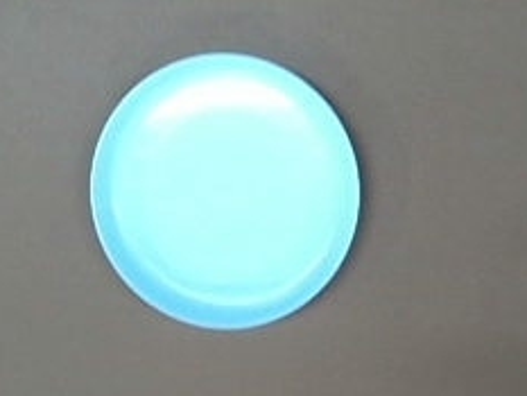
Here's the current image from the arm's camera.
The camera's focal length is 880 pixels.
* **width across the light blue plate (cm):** 18.4
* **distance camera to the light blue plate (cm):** 60.3
